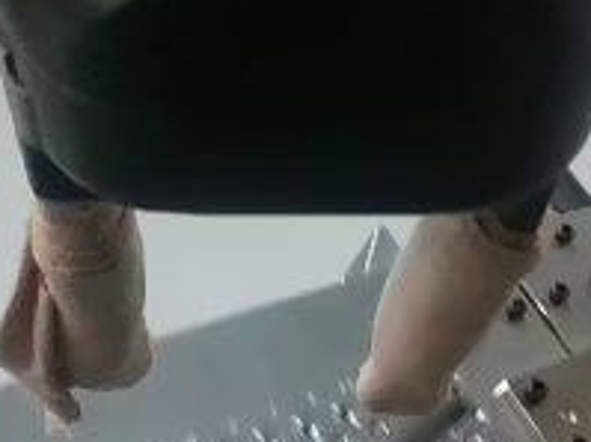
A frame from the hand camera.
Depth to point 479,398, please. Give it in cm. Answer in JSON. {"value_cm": 41.7}
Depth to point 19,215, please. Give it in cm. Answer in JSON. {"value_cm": 121.7}
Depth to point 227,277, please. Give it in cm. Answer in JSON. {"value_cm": 126.7}
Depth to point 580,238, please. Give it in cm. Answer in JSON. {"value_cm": 50.5}
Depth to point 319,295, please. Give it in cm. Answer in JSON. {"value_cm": 42.6}
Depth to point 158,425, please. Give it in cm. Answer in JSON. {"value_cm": 35.7}
